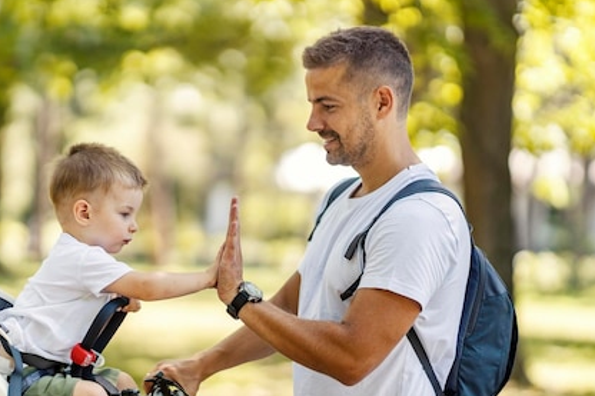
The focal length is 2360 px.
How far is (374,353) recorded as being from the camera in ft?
18.2

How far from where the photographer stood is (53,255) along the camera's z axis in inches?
238

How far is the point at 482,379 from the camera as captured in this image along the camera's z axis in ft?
19.5

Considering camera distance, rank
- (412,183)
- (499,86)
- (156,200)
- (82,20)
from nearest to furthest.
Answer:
1. (412,183)
2. (499,86)
3. (82,20)
4. (156,200)

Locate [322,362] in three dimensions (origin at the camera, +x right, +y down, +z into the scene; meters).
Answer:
(0.06, 0.39, 5.57)

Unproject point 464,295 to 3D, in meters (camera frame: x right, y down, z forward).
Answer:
(0.42, 0.24, 5.90)

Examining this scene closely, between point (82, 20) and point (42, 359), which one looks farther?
point (82, 20)

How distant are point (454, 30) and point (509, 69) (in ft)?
7.53

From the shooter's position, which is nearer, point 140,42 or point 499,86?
point 499,86

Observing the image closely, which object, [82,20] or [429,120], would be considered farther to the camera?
[82,20]

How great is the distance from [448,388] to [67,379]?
0.95m

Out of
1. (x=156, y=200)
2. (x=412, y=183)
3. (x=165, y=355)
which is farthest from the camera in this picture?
(x=156, y=200)

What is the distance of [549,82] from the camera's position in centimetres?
2867

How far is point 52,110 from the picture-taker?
231ft

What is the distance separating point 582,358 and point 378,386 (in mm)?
23846

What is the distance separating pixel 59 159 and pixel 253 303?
787 millimetres

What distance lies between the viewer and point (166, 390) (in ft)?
19.7

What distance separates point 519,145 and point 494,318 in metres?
21.5

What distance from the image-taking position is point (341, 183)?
6.63 m

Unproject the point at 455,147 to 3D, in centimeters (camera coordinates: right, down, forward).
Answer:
(195, -62, 2924)

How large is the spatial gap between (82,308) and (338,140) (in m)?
0.78

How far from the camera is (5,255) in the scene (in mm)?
68887

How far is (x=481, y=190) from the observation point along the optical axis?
22.5m
